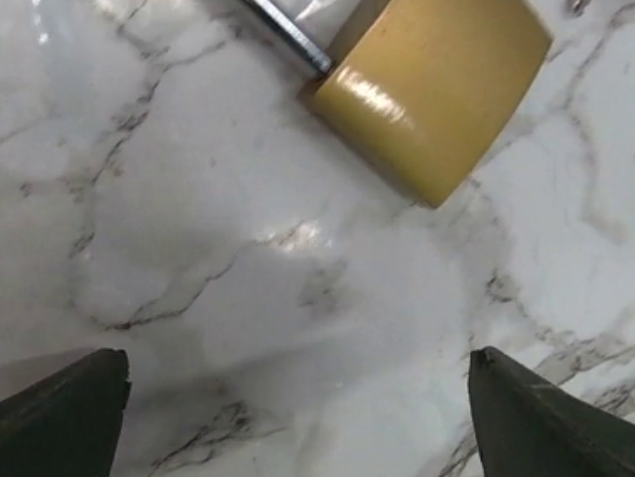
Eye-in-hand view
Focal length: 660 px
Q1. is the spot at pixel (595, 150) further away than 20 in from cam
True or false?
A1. false

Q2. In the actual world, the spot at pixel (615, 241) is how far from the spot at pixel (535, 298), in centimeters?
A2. 3.8 cm

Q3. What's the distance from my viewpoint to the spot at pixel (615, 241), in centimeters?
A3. 22.1 cm

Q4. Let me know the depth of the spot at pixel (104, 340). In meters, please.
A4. 0.149 m

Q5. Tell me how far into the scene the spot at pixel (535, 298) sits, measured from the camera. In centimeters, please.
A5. 20.9 cm

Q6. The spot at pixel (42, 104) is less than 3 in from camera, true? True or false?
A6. false

